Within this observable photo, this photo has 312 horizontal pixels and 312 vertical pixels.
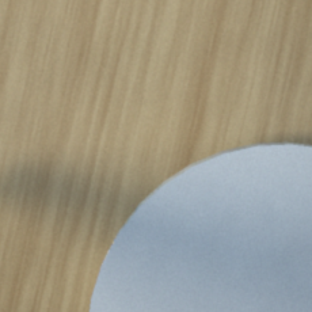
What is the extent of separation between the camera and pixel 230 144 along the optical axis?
0.115 m

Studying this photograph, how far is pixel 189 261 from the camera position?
0.383 ft

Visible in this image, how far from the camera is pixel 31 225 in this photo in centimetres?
12.2

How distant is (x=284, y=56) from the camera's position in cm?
10.9

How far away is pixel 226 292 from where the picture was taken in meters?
0.118
